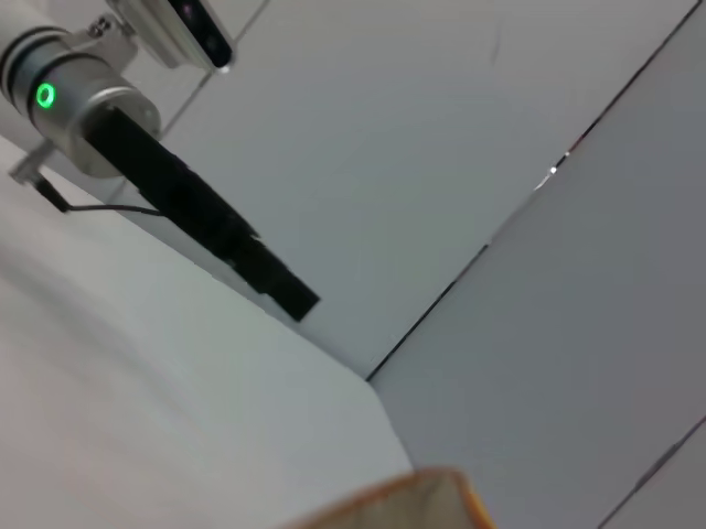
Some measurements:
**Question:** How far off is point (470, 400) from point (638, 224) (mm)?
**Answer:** roughly 259 mm

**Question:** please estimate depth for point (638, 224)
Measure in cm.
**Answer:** roughly 70.5 cm

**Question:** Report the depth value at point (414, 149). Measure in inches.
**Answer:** roughly 32.3 in

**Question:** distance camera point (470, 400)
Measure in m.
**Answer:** roughly 0.737 m

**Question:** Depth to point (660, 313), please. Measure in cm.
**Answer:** roughly 61.7 cm

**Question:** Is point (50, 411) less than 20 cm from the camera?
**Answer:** no

